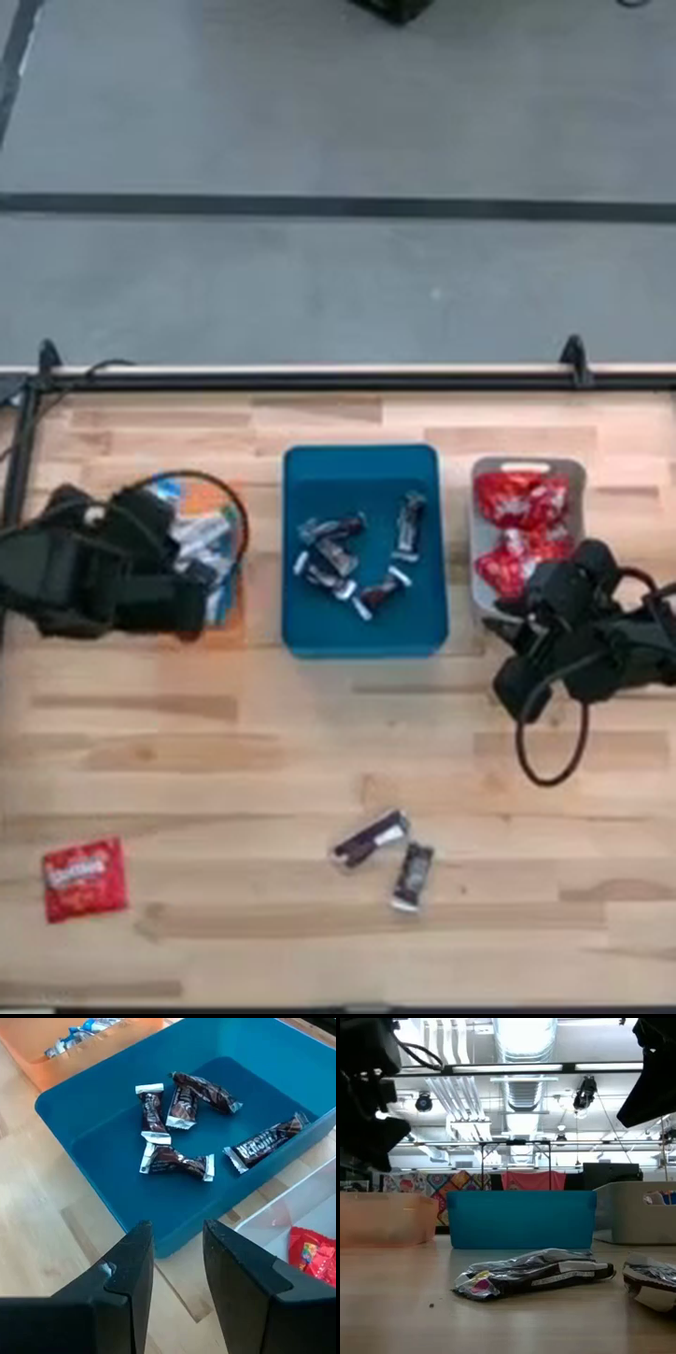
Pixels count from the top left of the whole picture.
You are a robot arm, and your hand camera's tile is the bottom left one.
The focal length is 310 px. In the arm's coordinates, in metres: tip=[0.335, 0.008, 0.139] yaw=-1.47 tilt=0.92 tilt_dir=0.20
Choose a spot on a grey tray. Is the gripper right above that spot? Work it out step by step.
Grey tray: pixel (279, 1218)
Going straight down, the gripper lands at: (196, 1309)
Gap right in the image ≈ 0.065 m
Gap up in the image ≈ 0.054 m
Image right, in the arm's axes = (cos(yaw), sin(yaw)) = (cos(-1.47), sin(-1.47)) = (0.101, -0.995)
Image up, in the arm's axes = (-sin(yaw), cos(yaw)) = (0.995, 0.101)
Move = gap right * image right + gap up * image up = 0.065 * (0.101, -0.995) + 0.054 * (0.995, 0.101) = (0.060, -0.059) m
Target = tip + move = (0.335, 0.008) + (0.060, -0.059) = (0.395, -0.051) m
Distance to move = sqrt(0.060^2 + (-0.059)^2) = 0.084 m
Lined up (within 0.02 m)? 0.084 >= 0.02, so no
